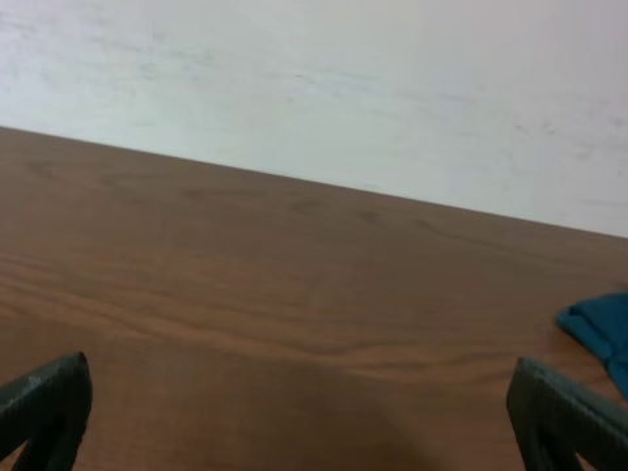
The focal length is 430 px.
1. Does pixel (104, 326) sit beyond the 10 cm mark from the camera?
Yes
